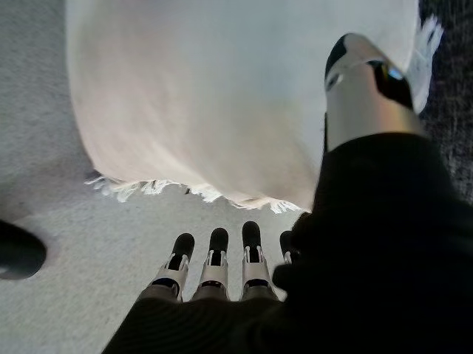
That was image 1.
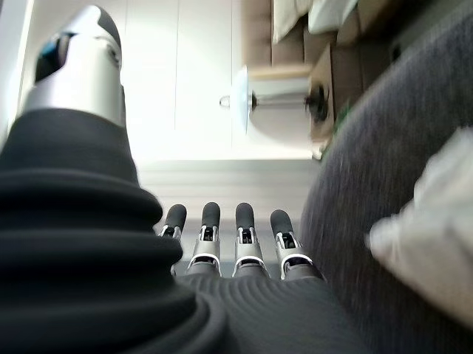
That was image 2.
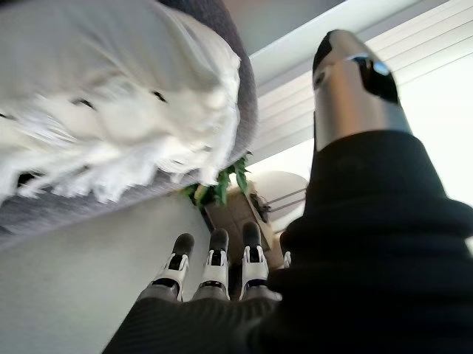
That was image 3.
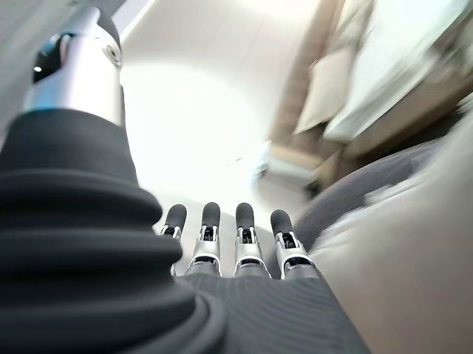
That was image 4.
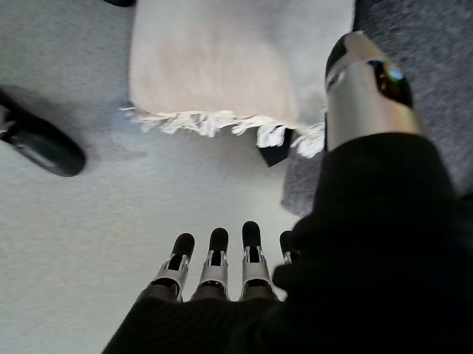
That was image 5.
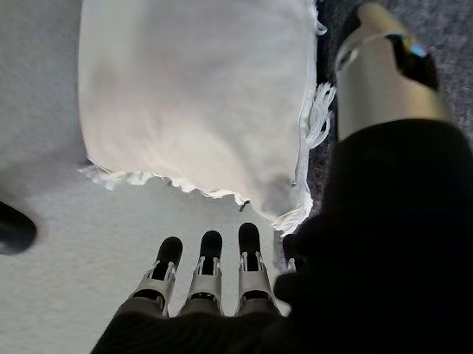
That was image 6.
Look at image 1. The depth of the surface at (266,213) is 500 millimeters.
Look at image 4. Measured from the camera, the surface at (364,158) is 1527 millimeters away.
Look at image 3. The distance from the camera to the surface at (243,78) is 624 millimeters.
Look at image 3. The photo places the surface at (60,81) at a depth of 206 millimeters.
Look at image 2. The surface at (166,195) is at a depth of 1360 millimeters.
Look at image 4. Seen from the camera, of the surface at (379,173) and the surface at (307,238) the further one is the surface at (307,238).
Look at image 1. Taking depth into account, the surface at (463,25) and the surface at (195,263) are 453 millimeters apart.
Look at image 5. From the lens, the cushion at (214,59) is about 278 millimeters away.
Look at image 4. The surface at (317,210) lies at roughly 450 millimeters from the camera.
